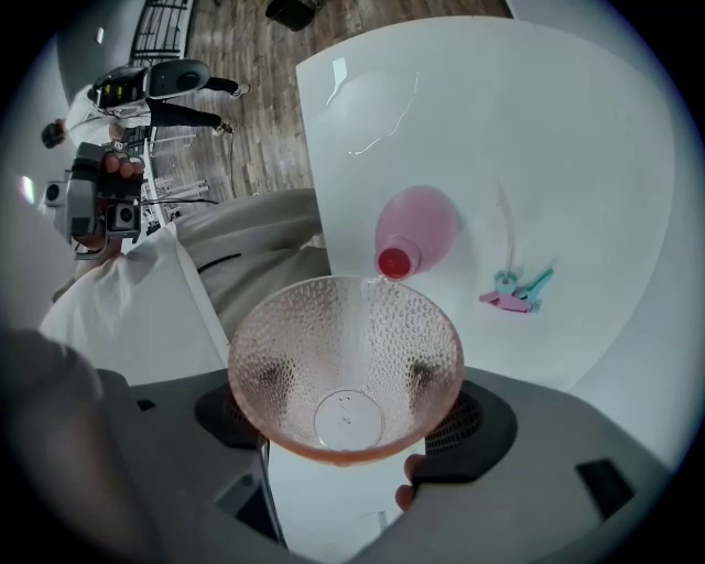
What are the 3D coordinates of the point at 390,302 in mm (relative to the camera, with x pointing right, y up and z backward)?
(25, -14, -100)

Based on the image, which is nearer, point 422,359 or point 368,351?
point 422,359

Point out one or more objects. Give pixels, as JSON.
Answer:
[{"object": "clear dimpled cup", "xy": [344, 369]}, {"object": "white table", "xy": [573, 144]}, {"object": "pink container", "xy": [418, 226]}]

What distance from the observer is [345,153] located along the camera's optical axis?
0.212 metres

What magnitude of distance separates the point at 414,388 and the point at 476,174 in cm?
23.1

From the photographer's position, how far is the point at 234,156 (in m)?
1.303

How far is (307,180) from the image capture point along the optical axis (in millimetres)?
1104

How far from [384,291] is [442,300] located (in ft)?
0.685

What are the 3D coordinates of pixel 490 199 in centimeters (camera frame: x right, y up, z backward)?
(17.2, 9.7, -15.7)

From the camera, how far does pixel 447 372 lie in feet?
0.216

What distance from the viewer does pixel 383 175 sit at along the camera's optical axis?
0.680 feet

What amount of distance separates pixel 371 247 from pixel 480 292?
18.9 cm

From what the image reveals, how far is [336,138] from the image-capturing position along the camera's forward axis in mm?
204

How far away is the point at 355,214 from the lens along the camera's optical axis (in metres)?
0.257

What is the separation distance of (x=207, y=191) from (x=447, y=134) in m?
2.981

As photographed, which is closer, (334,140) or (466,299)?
(334,140)

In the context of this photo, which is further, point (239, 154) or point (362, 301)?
point (239, 154)

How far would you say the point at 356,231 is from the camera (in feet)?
0.898
